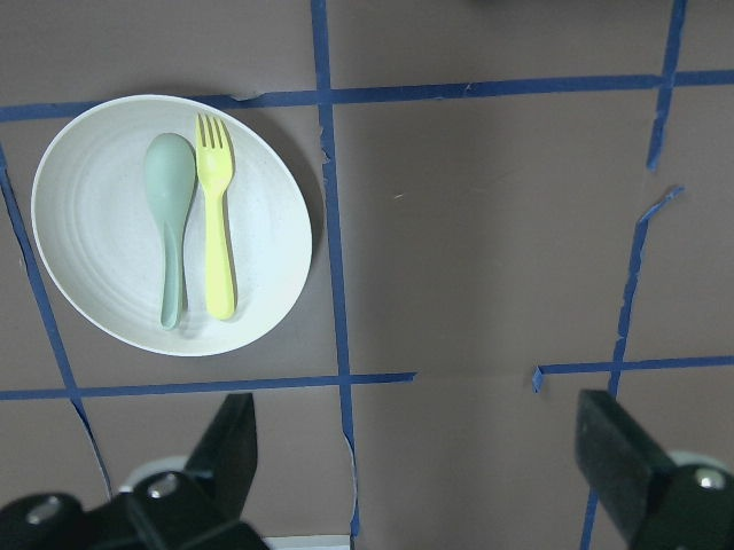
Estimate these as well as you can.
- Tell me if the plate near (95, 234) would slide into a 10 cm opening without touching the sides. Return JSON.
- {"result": false}
